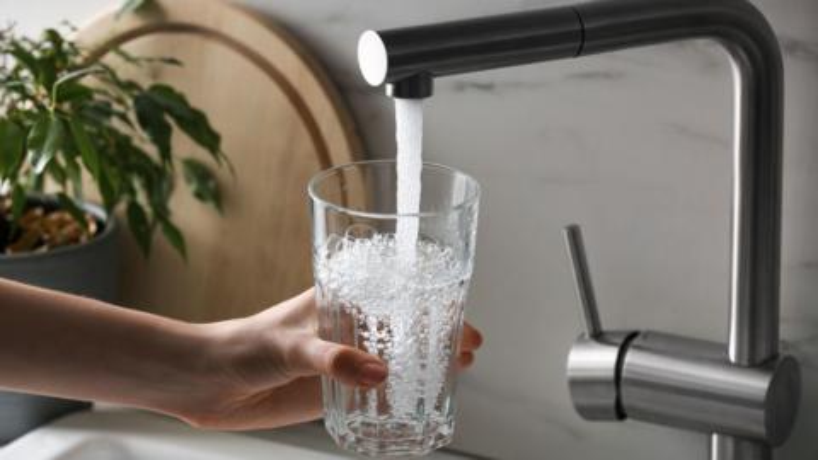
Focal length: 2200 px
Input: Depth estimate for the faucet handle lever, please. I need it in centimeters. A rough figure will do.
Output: 121
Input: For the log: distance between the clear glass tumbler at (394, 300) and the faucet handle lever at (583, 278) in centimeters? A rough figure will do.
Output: 23
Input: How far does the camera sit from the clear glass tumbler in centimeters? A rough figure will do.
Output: 101
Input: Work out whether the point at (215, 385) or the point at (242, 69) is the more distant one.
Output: point at (242, 69)
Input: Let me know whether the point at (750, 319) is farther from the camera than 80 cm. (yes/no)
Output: Yes.
